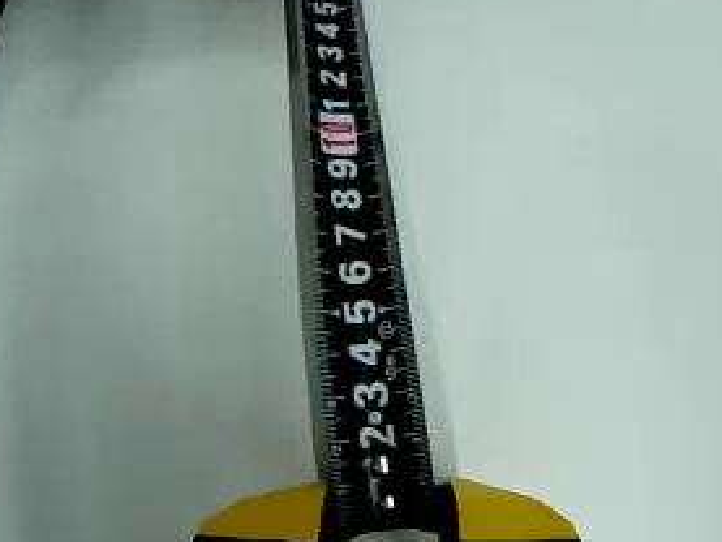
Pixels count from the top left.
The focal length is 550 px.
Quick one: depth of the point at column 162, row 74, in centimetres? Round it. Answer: Roughly 16 centimetres from the viewpoint.
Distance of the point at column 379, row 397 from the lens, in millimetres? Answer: Estimated at 116 millimetres.
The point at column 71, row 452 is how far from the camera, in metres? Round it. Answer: About 0.14 metres.
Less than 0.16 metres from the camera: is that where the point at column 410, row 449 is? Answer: Yes.
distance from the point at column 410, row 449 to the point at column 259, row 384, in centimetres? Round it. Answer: Around 5 centimetres, point to point.
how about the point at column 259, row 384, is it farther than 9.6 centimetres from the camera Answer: Yes.
